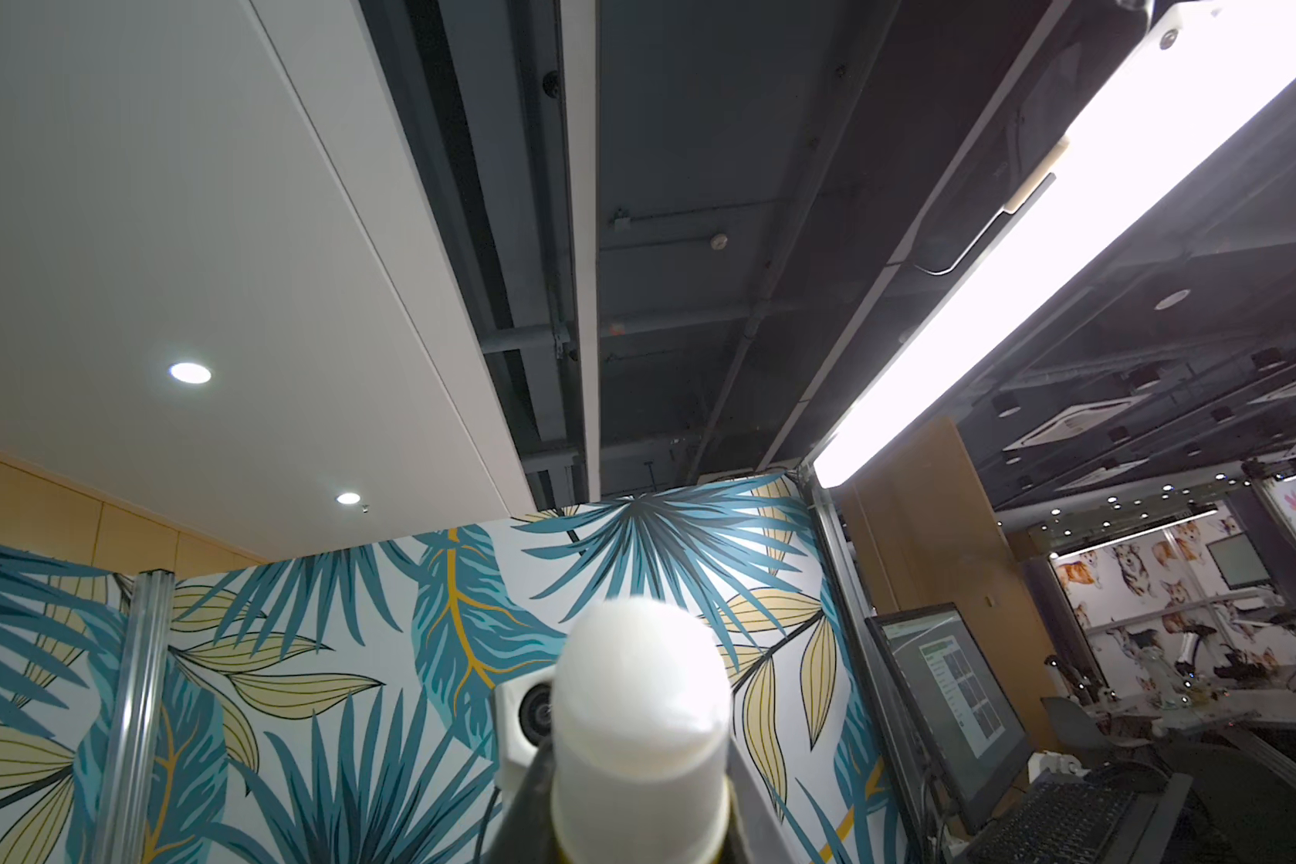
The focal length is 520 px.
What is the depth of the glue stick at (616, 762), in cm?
6.1
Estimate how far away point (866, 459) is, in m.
0.712
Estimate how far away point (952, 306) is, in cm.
49.9
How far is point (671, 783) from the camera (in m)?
0.058
